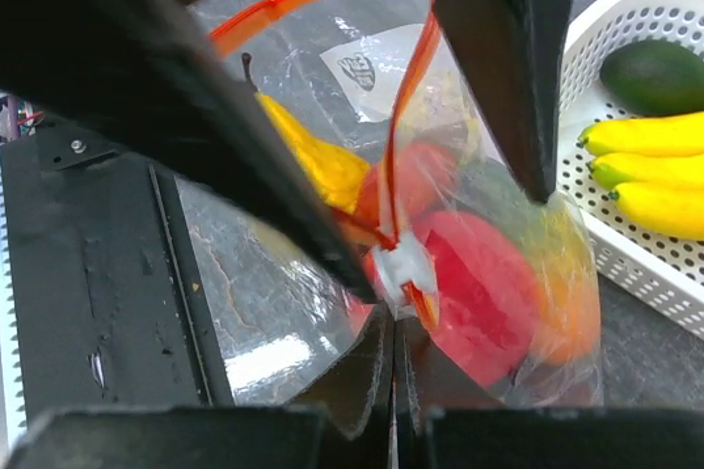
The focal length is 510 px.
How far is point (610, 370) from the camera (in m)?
0.357
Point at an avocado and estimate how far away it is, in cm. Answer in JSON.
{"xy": [654, 77], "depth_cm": 39.9}
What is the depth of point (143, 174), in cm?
43.1
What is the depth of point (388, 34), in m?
0.493
